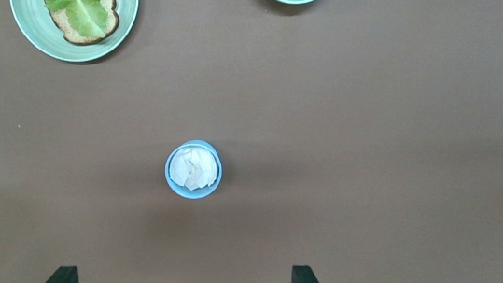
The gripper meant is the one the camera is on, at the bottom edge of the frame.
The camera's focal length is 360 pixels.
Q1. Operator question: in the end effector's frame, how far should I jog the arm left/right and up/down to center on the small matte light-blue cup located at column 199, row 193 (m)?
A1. 0.004 metres left and 0.048 metres down.

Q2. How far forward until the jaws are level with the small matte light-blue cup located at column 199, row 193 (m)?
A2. About 0.349 metres.

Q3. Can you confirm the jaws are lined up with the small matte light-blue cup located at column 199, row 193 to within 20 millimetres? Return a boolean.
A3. False

